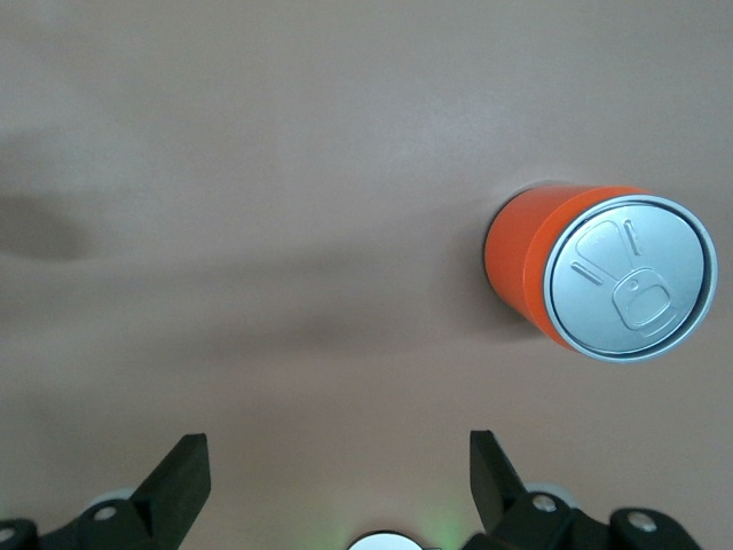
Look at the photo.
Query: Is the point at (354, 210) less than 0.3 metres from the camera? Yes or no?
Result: no
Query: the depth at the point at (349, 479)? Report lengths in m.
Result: It's roughly 0.685 metres from the lens.
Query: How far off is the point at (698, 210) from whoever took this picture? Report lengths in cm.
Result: Roughly 59.1 centimetres from the viewpoint.
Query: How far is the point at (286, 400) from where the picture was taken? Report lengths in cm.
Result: 65.8 centimetres, roughly.
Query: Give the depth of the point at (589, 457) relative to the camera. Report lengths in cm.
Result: Roughly 66.8 centimetres.
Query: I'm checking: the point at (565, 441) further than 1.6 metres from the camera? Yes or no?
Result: no
